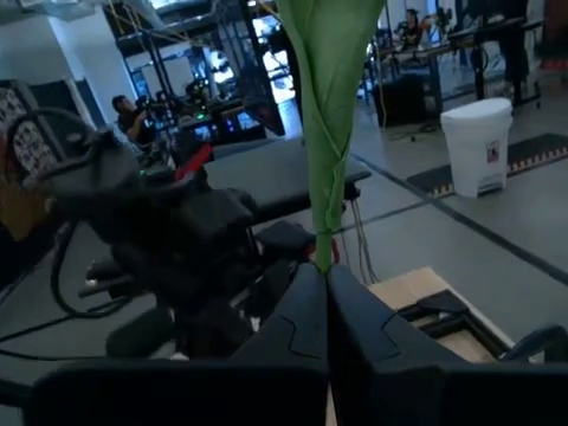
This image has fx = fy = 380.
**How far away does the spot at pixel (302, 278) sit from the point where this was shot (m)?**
0.095

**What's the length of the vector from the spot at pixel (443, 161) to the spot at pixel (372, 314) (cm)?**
376.3

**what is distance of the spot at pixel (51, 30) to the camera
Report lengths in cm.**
484.0

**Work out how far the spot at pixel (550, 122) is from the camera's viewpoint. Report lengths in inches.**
143.3

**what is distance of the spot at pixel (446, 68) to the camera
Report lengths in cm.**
463.1

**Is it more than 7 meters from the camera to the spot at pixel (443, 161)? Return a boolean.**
false

